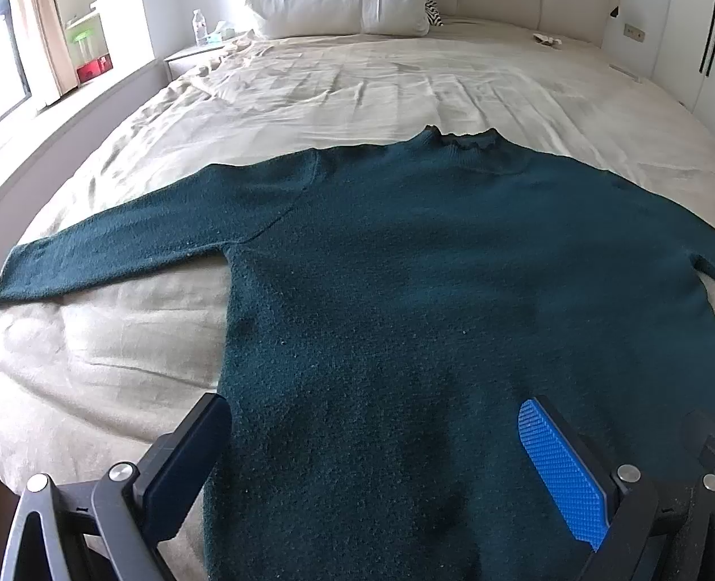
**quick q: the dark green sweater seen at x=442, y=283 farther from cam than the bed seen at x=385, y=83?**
no

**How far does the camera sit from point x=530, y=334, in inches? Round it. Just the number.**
10

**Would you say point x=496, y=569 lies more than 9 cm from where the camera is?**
yes

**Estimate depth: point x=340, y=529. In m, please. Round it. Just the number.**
0.19

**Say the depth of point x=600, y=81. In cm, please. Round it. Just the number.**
81

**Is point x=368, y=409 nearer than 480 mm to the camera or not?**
yes

